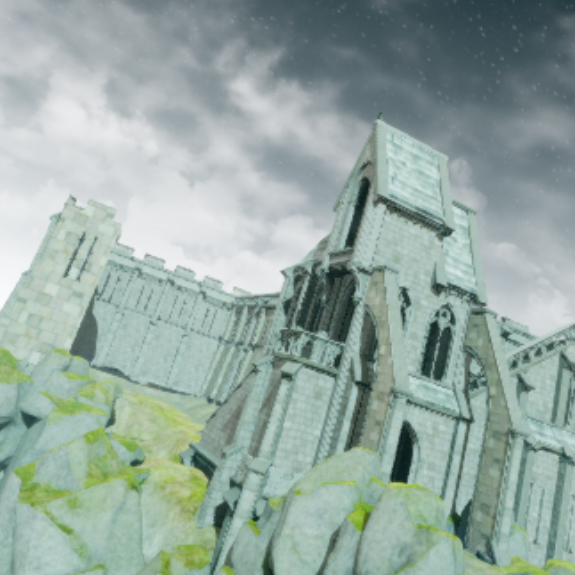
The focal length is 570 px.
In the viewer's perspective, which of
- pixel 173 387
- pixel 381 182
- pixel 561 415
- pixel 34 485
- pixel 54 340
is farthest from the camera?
pixel 173 387

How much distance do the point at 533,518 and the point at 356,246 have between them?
18425 mm

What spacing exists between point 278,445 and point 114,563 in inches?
329

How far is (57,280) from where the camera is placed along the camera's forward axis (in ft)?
153

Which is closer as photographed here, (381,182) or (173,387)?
(381,182)

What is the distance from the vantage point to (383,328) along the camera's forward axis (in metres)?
27.9

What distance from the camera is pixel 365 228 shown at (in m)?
30.8

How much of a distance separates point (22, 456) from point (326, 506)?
25683 millimetres

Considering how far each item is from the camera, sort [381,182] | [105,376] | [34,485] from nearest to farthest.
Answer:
[34,485] < [381,182] < [105,376]

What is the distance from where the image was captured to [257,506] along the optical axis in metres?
27.8

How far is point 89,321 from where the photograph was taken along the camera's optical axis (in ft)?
196

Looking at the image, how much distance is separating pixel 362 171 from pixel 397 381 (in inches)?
547

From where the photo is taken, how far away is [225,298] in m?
65.5

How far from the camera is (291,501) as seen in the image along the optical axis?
77.9 feet

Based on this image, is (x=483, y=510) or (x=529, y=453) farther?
(x=529, y=453)

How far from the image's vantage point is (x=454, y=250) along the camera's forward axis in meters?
34.2

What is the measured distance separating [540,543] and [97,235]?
37.9 m

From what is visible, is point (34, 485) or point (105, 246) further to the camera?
point (105, 246)

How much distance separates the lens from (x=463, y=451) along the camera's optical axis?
103 feet

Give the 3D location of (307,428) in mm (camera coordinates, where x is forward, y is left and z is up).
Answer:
(29527, -1075, -6757)

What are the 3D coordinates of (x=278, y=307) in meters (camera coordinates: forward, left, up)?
(39.96, 0.49, -1.20)

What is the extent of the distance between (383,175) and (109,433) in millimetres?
26968

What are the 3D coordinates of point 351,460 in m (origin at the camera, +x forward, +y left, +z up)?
(24.22, -2.67, -6.80)
